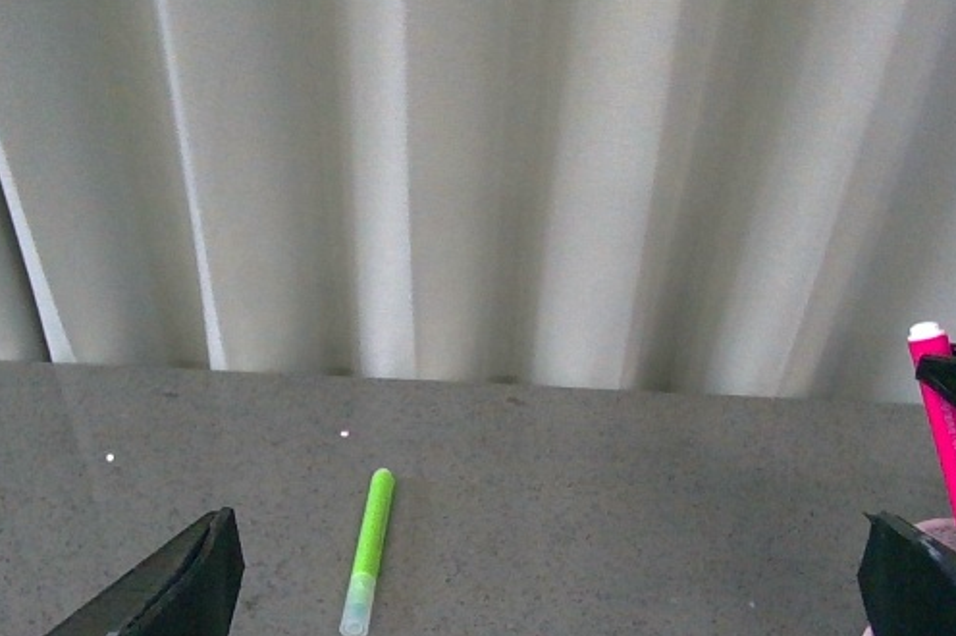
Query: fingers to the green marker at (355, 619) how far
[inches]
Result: 14.1 inches
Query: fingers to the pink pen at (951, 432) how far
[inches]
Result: 10.7 inches
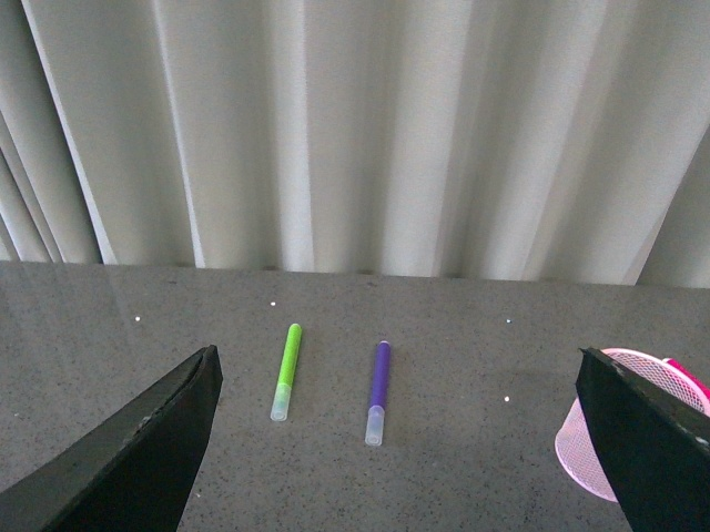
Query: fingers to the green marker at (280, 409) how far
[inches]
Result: 14.2 inches
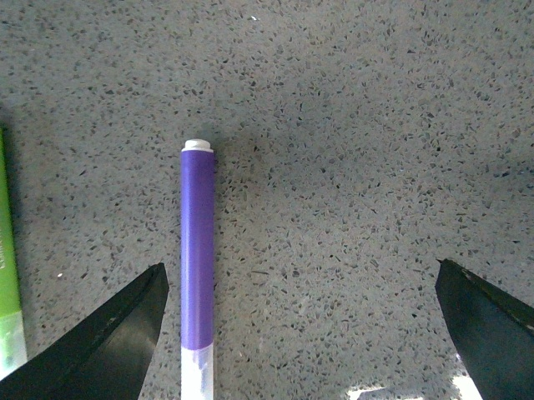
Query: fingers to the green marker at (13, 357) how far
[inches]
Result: 6.1 inches
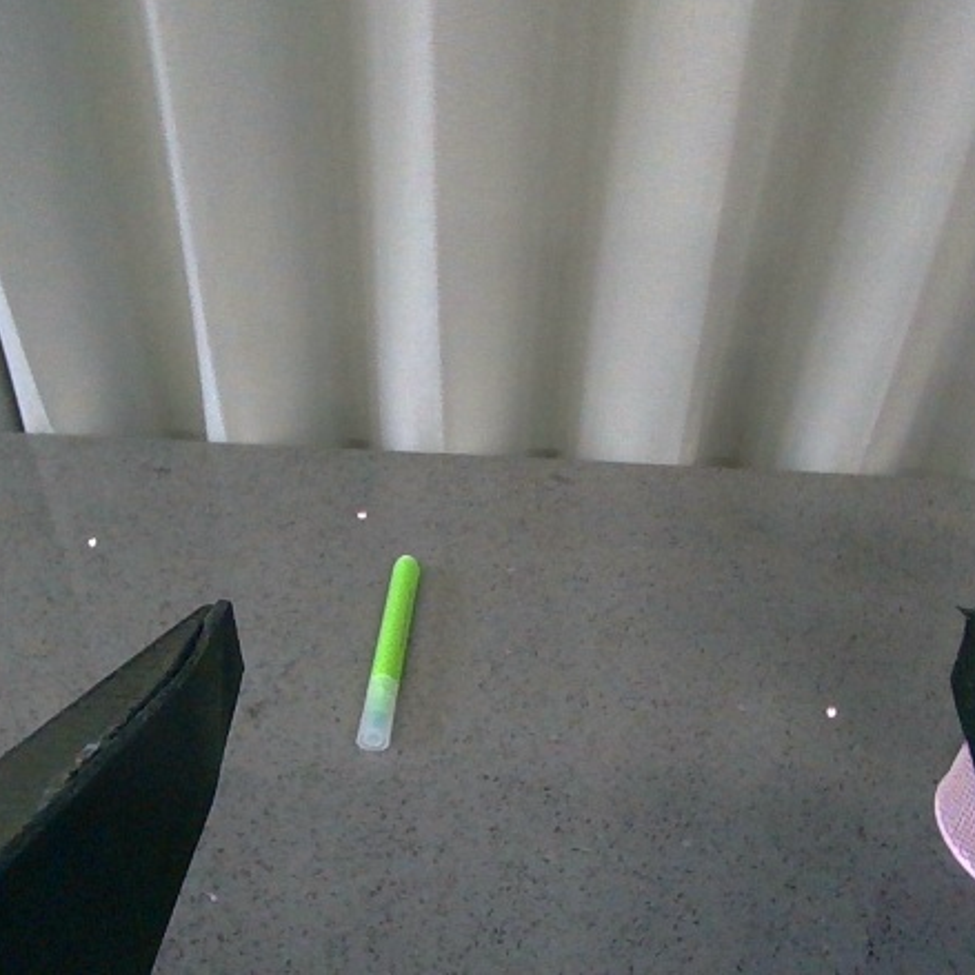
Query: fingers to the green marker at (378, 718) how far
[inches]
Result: 14.1 inches
